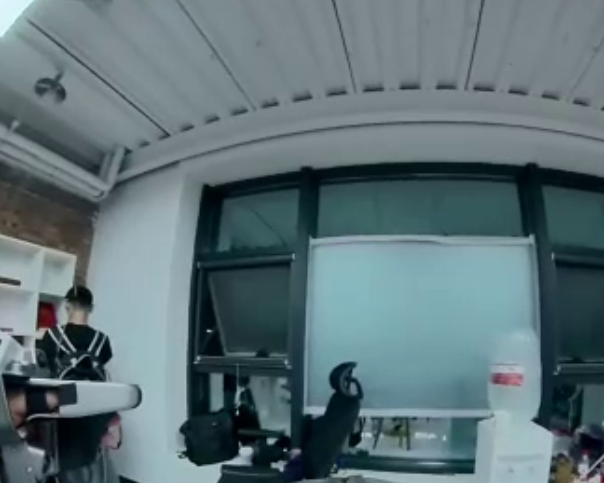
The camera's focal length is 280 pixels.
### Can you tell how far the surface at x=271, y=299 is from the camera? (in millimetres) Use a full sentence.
In camera coordinates, the surface at x=271, y=299 has a depth of 2118mm.

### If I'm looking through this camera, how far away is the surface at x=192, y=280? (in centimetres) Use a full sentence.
The depth of the surface at x=192, y=280 is 228.0cm.

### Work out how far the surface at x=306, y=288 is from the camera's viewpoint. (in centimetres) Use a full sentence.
The camera sees the surface at x=306, y=288 at a depth of 198.2cm.

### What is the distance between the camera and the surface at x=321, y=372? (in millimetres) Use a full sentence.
The surface at x=321, y=372 is at a depth of 1793mm.

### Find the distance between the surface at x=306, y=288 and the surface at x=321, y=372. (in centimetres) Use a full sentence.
The real-world distance between the surface at x=306, y=288 and the surface at x=321, y=372 is approximately 60.1cm.

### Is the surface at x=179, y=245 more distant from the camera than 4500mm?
no

